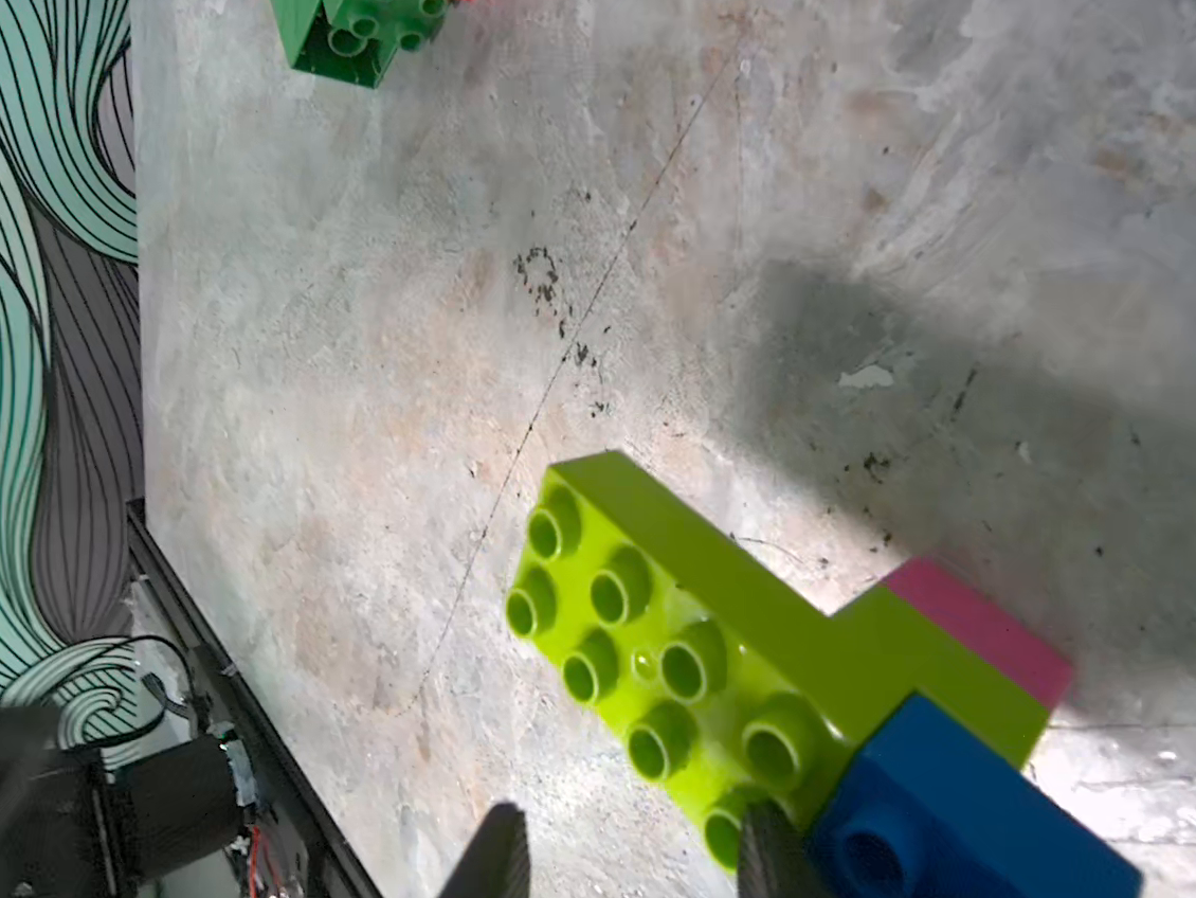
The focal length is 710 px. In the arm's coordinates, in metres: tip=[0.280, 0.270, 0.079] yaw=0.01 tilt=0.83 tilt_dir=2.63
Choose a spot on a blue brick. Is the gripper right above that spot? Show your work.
Blue brick: pixel (980, 865)
Going straight down, the gripper lands at: (676, 807)
Gap right in the picture ~ 0.041 m
Gap up in the picture ~ 0.012 m (as if seen from straight overhead; perspective puts the point's pixel below the landing spot)
Picture right, in the arm's axes = (cos(yaw), sin(yaw)) = (cos(0.01), sin(0.01)) = (1.000, 0.010)
Picture up, in the arm's axes = (-sin(yaw), cos(yaw)) = (-0.010, 1.000)
Move = gap right * picture right + gap up * picture up = 0.041 * (1.000, 0.010) + 0.012 * (-0.010, 1.000) = (0.041, 0.012) m
Target = tip + move = (0.280, 0.270) + (0.041, 0.012) = (0.321, 0.282) m
Distance to move = sqrt(0.041**2 + 0.012**2) = 0.043 m
Lined up (within 0.02 m)? 0.043 >= 0.02, so no
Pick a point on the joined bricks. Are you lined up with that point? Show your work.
Joined bricks: pixel (714, 644)
Going straight down, the gripper lands at: (676, 807)
Gap right in the picture ~ 0.007 m
Gap up in the picture ~ 0.025 m
Picture right, in the arm's axes = (cos(yaw), sin(yaw)) = (cos(0.01), sin(0.01)) = (1.000, 0.010)
Picture up, in the arm's axes = (-sin(yaw), cos(yaw)) = (-0.010, 1.000)
Move = gap right * picture right + gap up * picture up = 0.007 * (1.000, 0.010) + 0.025 * (-0.010, 1.000) = (0.007, 0.025) m
Target = tip + move = (0.280, 0.270) + (0.007, 0.025) = (0.287, 0.295) m
Distance to move = sqrt(0.007**2 + 0.025**2) = 0.026 m
Lined up (within 0.02 m)? 0.026 >= 0.02, so no
